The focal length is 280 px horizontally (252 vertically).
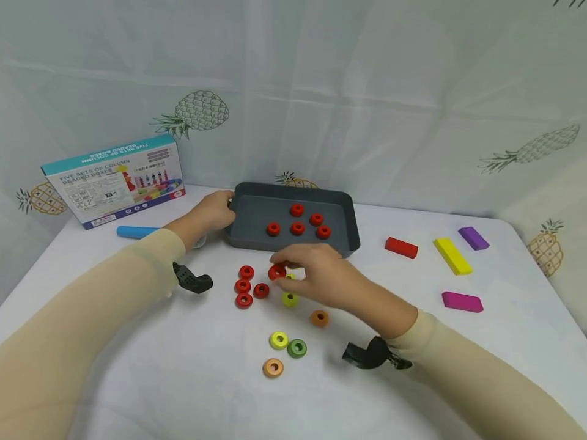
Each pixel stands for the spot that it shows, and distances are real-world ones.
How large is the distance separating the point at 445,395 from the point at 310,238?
34.6 cm

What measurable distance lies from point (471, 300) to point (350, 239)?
243mm

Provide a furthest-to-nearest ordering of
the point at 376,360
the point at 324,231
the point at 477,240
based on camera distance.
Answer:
the point at 477,240 > the point at 324,231 > the point at 376,360

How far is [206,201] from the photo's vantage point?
1.563 ft

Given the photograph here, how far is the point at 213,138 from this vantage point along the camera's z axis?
53.6cm

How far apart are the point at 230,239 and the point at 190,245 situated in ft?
0.497

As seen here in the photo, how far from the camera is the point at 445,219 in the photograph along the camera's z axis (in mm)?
688

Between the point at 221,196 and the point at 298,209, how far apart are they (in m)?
0.194

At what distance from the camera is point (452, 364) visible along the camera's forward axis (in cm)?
33.7

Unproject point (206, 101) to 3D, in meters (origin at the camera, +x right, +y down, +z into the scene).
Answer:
(-0.148, -0.224, 0.460)

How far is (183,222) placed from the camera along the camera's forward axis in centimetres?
41.5

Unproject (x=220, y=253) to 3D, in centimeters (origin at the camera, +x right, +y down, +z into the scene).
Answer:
(-14.6, 7.4, 54.3)

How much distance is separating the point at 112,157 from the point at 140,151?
49mm

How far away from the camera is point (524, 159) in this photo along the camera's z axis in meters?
0.578

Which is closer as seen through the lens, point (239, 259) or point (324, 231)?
point (239, 259)

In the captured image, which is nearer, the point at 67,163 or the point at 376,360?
the point at 376,360

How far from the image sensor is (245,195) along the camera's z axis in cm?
64.2

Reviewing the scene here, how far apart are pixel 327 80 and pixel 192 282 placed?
0.391 m

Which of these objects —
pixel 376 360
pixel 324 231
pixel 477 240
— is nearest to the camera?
pixel 376 360

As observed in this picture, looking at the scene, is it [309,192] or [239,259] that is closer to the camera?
[239,259]

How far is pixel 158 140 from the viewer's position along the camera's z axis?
50.1 cm

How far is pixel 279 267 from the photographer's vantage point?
1.425 feet

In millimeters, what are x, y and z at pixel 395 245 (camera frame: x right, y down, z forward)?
(214, 60, 616)
